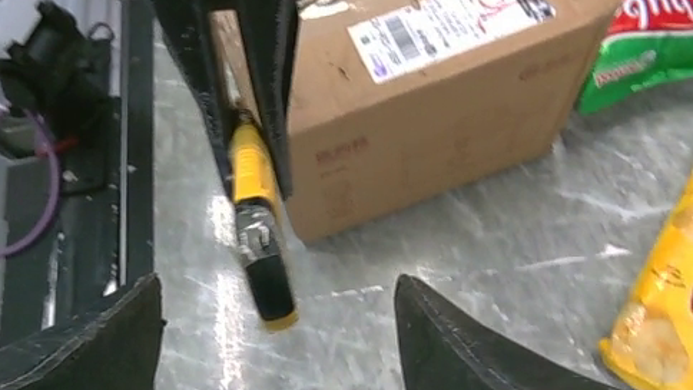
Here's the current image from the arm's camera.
Comparing the white shipping label and the yellow chips bag @ (676, 343), the object at the smaller distance from the gripper's fingertips is the white shipping label.
The vertical direction in the picture that takes the yellow-and-black cutter to the white shipping label is up.
the depth move for the white shipping label to reach the yellow-and-black cutter, relative to the camera, is closer
from the camera's view, the yellow-and-black cutter is, relative to the white shipping label, on the left.
